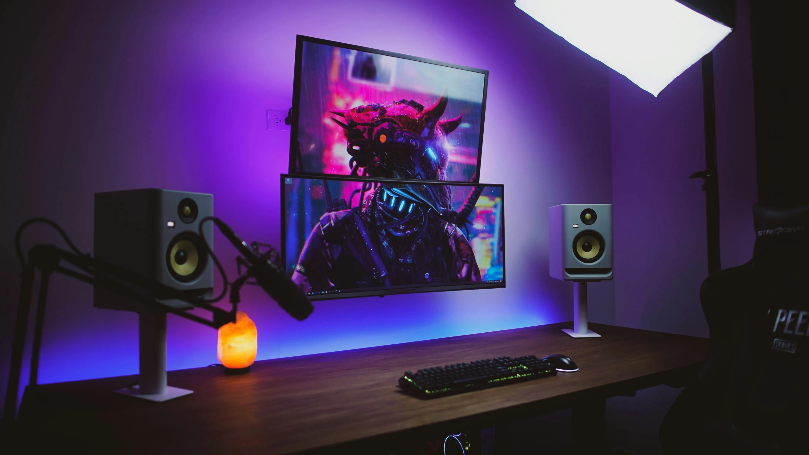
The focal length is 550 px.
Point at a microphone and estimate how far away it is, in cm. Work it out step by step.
Position in the image: (270, 278)
Endpoints: (213, 218), (307, 316)
Apparent span = sqrt((307 - 213)**2 + (316 - 218)**2) = 136 px
True span ~ 28.9 cm
Distance = focal length * true span / apparent span = 550 * 28.9 / 136 = 116.9 cm
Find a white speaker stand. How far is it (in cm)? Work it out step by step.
Position in the image: (153, 360)
Endpoints: (150, 311), (155, 401)
Apparent span = sqrt((155 - 150)**2 + (401 - 311)**2) = 90 px
True span ~ 21.7 cm
Distance = focal length * true span / apparent span = 550 * 21.7 / 90 = 132.6 cm
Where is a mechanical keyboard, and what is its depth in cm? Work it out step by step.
Position in the image: (475, 375)
Endpoints: (399, 384), (553, 365)
Apparent span = sqrt((553 - 399)**2 + (384 - 365)**2) = 155 px
True span ~ 38.9 cm
Distance = focal length * true span / apparent span = 550 * 38.9 / 155 = 138.0 cm
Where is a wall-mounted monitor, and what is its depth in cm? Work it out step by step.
Position in the image: (391, 236)
Endpoints: (282, 232), (504, 237)
Apparent span = sqrt((504 - 282)**2 + (237 - 232)**2) = 222 px
True span ~ 69.5 cm
Distance = focal length * true span / apparent span = 550 * 69.5 / 222 = 172.2 cm
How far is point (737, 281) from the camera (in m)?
1.345
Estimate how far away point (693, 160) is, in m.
2.327
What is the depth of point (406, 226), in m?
1.756
